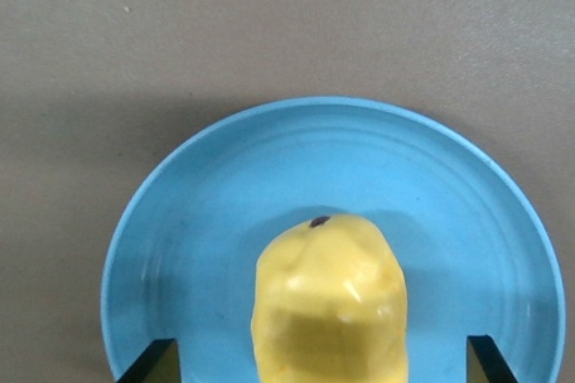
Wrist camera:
(1) Which way, up or down in the wrist camera picture, should the jaws move so they point straight at the plate at (279, 164)? Reply in plain English.
Solution: Nudge it up.
(2) Depth to the plate at (279, 164), please. Reply in plain English.
Solution: Approximately 204 mm.
(3) Do we move right or left to line up with the plate at (279, 164)? Reply in plain English.
Solution: Left.
